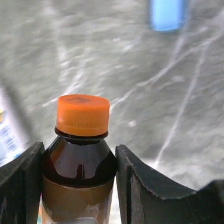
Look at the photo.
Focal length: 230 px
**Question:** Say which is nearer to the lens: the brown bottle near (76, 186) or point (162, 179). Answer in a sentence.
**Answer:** Comparing the brown bottle near (76, 186) and point (162, 179), the smaller distance from the camera belongs to point (162, 179).

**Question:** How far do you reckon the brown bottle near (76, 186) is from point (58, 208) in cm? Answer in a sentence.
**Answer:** The estimated distance from point (58, 208) to the brown bottle near (76, 186) is 1.8 cm.

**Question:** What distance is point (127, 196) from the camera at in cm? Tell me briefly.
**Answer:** The photo places point (127, 196) at a depth of 9.5 cm.

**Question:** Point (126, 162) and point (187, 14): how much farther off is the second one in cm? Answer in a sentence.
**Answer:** Point (187, 14) sits deeper in the scene than point (126, 162), by 7.7 cm.

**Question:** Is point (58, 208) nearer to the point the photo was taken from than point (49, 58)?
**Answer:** Yes

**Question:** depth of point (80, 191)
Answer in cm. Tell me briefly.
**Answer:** In camera coordinates, point (80, 191) has a depth of 11.6 cm.

